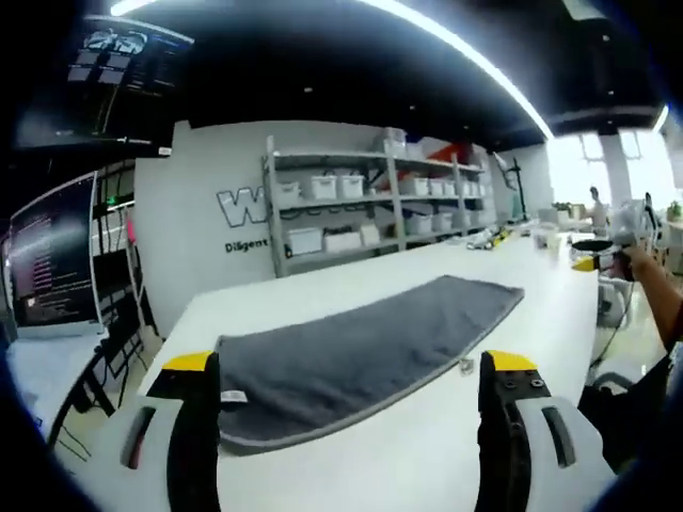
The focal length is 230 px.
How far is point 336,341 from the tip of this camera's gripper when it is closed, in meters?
0.309

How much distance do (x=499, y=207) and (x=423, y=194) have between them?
320.6 cm

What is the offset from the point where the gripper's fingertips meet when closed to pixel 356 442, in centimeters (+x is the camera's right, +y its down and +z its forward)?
(1.5, 14.6, 5.3)

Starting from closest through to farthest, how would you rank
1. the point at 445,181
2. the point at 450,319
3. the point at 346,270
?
1. the point at 450,319
2. the point at 346,270
3. the point at 445,181

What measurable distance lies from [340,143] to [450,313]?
3.201 meters

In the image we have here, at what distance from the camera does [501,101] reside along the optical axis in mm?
2464

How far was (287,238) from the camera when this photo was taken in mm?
2506

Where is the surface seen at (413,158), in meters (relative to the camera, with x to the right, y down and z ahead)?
(0.969, -1.373, 2.903)

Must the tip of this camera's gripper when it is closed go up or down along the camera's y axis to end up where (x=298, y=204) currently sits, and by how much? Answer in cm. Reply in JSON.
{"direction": "up", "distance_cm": 56.3}

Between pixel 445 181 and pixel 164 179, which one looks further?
pixel 445 181

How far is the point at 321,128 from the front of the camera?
2.930 m

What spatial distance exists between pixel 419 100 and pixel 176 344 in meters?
3.737

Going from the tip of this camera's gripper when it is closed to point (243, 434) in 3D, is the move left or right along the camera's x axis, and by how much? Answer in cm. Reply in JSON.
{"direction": "left", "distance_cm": 11.6}

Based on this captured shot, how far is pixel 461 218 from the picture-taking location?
134.67 inches

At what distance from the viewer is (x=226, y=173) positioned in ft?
7.734

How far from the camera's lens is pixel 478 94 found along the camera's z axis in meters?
2.387

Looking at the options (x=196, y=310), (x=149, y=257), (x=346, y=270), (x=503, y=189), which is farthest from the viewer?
(x=503, y=189)

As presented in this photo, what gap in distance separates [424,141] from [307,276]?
4.049 meters

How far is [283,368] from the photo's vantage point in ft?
1.095

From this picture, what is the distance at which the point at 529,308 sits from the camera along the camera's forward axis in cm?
36.5

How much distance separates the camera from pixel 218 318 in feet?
1.995

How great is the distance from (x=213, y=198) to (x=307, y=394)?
266.7 cm

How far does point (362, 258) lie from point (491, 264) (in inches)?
98.09

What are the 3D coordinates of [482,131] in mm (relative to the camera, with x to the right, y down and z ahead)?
(2897, -2598, 3589)

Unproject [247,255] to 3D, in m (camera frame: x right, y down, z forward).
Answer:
(-1.172, 0.002, 2.536)

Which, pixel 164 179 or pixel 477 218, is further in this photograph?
pixel 477 218
